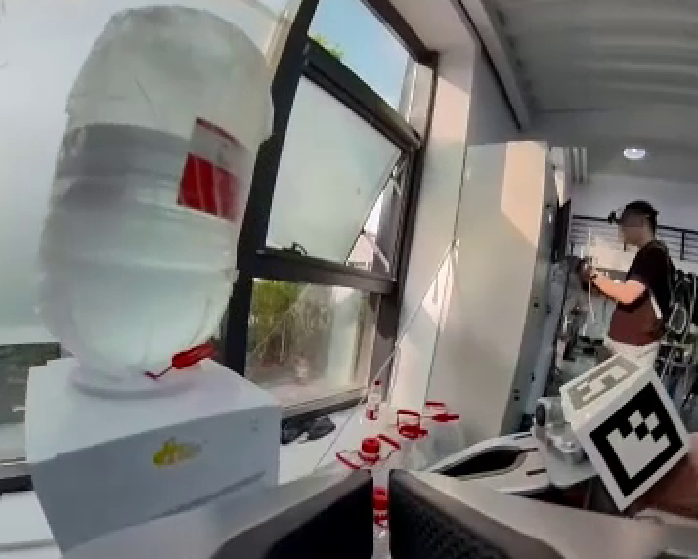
Does the spot at pixel <450, 67> or the spot at pixel <180, 409> sit farther from the camera? Reply in plain English.
=> The spot at pixel <450, 67> is further.
closest to cam between the spot at pixel <313, 73> and the spot at pixel <305, 374>? Reply in plain English.
=> The spot at pixel <313, 73> is the nearer one.
Which is closer to the camera if you compare the spot at pixel <372, 341> and the spot at pixel <190, 165>? Reply in plain English.
=> The spot at pixel <190, 165> is nearer.
